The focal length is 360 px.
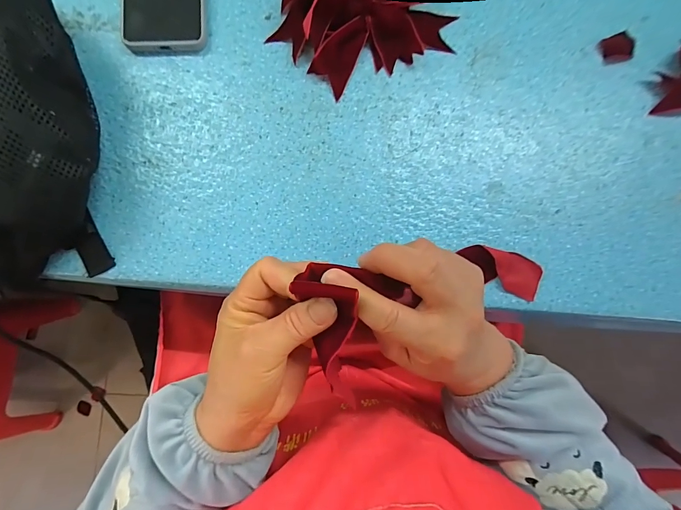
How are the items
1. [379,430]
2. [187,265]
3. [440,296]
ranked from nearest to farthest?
[440,296], [379,430], [187,265]

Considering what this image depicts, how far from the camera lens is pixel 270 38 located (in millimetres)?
345

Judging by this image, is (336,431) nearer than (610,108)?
Yes

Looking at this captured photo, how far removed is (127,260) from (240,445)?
0.20 metres

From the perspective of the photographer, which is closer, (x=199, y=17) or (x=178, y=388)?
(x=178, y=388)

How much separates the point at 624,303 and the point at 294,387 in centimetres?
30.5

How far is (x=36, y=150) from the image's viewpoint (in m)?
0.26

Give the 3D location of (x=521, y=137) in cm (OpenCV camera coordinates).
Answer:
(17.3, -11.2, 34.1)

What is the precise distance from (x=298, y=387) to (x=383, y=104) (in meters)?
0.26

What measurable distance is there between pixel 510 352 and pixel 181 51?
0.39 m

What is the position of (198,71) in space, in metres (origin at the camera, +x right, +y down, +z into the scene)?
(-0.136, -0.176, 0.341)

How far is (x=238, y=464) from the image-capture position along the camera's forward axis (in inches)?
9.12

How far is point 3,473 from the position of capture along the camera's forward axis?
1110 mm

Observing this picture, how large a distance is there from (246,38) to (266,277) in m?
0.26

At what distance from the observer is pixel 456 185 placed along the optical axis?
13.19 inches

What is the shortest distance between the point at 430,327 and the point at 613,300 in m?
0.23

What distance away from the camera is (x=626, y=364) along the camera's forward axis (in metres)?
1.11

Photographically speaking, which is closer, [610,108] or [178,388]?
[178,388]

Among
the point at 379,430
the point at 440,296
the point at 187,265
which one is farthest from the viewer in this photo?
the point at 187,265

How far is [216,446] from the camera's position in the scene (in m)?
0.22

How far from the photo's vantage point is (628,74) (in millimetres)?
347

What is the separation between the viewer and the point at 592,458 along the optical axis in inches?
10.50

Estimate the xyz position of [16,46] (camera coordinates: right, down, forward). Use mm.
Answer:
(-231, -149, 254)
